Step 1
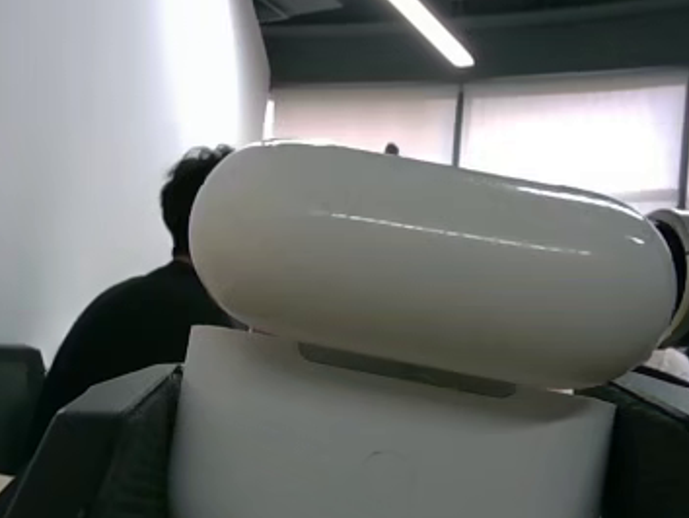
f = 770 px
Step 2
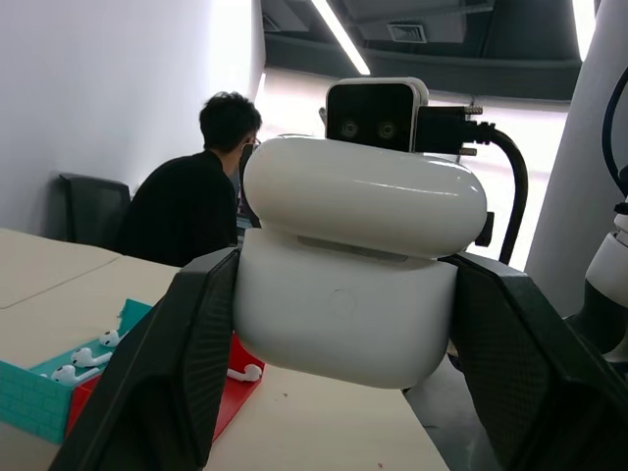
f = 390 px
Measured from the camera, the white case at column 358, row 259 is 0.086 m away.
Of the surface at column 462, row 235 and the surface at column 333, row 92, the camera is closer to the surface at column 462, row 235.
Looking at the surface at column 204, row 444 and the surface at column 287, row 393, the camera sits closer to the surface at column 204, row 444.
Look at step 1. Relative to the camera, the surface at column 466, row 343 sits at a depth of 0.078 m.
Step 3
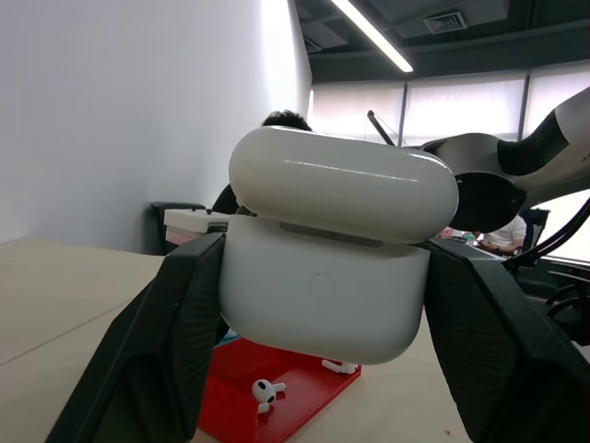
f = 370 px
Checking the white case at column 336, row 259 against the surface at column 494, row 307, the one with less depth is the surface at column 494, row 307.
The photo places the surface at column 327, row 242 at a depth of 0.087 m.
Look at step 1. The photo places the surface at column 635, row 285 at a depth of 0.075 m.
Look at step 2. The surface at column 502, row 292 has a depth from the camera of 0.072 m.
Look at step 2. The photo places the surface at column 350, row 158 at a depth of 0.081 m.
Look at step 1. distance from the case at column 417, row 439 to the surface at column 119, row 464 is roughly 0.032 m
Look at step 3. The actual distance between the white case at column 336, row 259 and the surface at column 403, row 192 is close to 0.022 m.
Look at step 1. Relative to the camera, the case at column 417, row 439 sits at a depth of 0.083 m.
